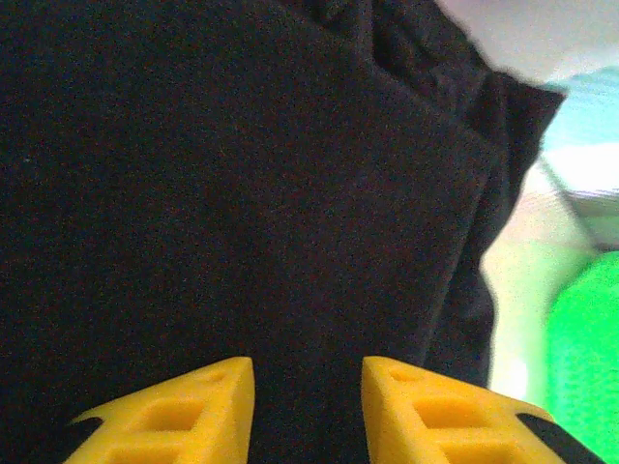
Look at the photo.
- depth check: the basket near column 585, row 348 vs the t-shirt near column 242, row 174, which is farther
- the basket
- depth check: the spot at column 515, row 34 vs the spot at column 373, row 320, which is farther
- the spot at column 515, row 34
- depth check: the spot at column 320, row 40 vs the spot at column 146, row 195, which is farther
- the spot at column 320, row 40
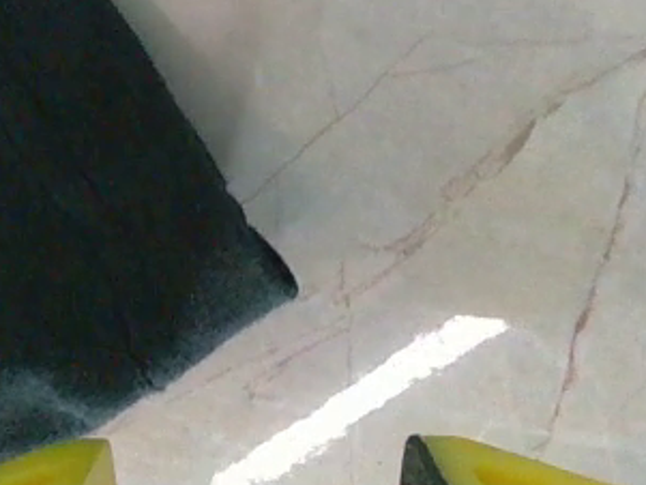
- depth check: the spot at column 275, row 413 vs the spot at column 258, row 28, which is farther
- the spot at column 275, row 413
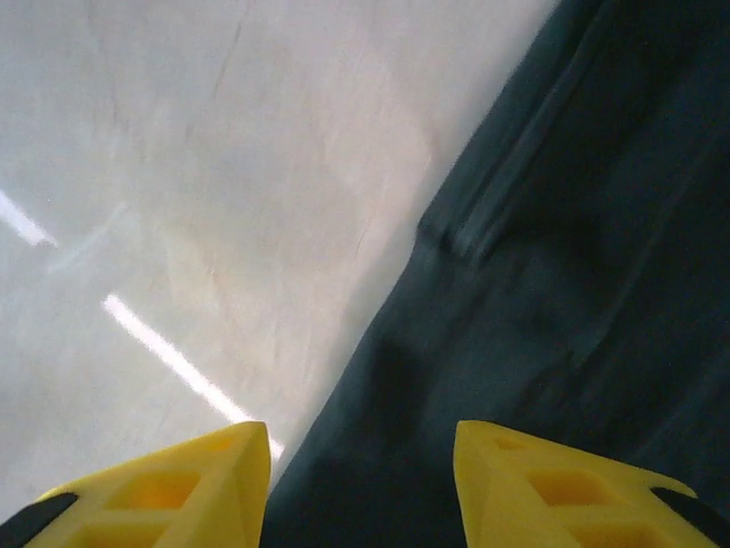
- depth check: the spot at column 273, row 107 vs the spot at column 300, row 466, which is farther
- the spot at column 300, row 466
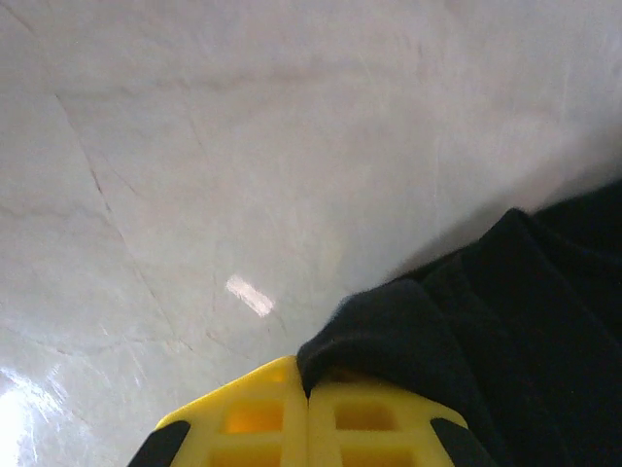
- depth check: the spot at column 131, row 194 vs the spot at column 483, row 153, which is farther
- the spot at column 131, row 194
